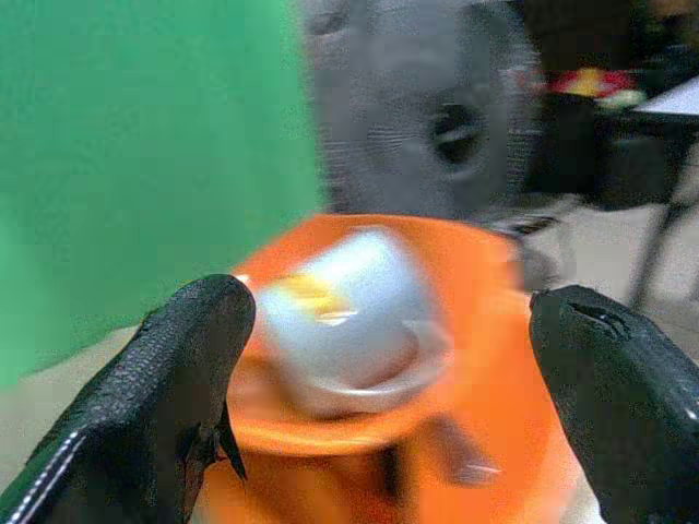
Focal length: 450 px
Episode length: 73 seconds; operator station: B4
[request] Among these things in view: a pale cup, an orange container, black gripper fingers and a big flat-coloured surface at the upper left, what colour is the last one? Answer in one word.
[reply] Green
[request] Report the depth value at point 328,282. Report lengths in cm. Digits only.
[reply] 20.4
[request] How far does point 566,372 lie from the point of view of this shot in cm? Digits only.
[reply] 8.6
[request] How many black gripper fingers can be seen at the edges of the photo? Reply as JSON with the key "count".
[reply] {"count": 2}
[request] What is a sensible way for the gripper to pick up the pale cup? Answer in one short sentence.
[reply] Grip it gently around its sides and lift it slowly so it doesn't slip or crack.
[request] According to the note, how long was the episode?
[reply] 73 seconds
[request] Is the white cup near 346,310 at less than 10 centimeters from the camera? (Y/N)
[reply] N.
